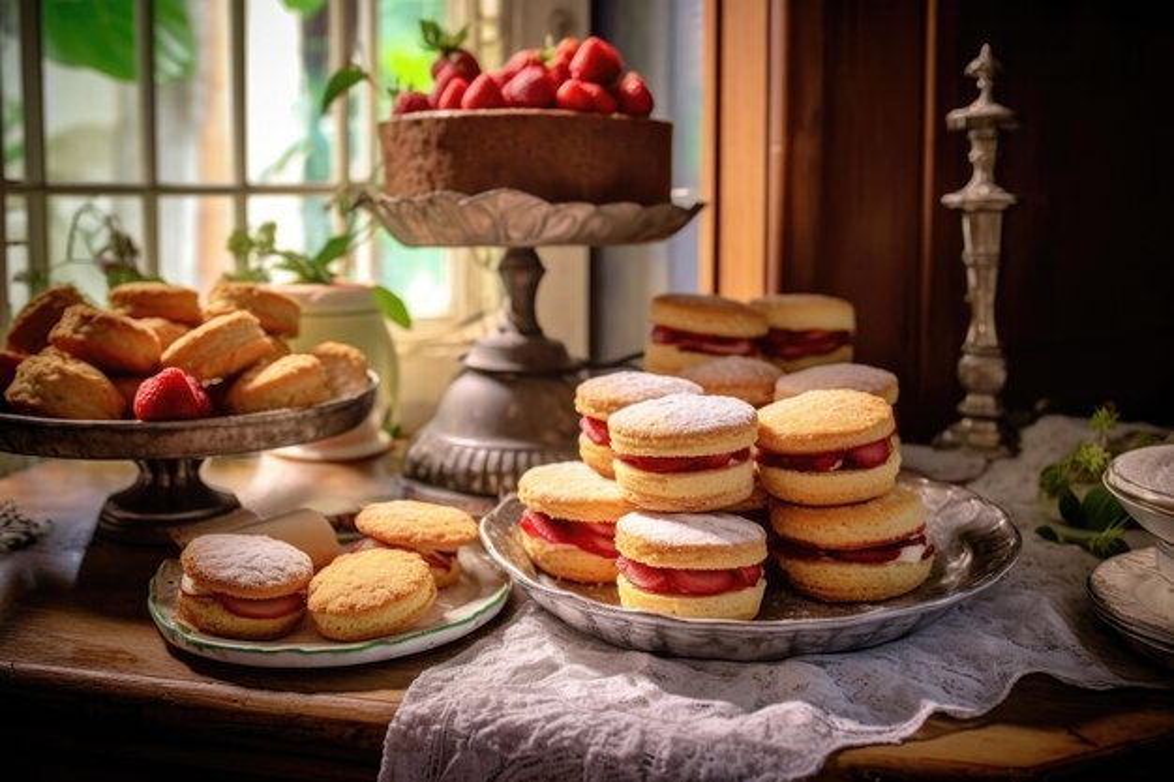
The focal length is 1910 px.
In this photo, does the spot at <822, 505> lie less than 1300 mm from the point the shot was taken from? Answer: yep
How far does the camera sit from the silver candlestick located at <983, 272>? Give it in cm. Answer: 117.6 cm
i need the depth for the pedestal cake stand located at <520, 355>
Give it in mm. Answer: 1171 mm
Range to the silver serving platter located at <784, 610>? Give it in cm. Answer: 89.1 cm
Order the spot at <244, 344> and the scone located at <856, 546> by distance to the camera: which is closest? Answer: the scone located at <856, 546>
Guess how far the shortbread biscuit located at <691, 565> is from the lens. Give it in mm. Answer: 839 mm
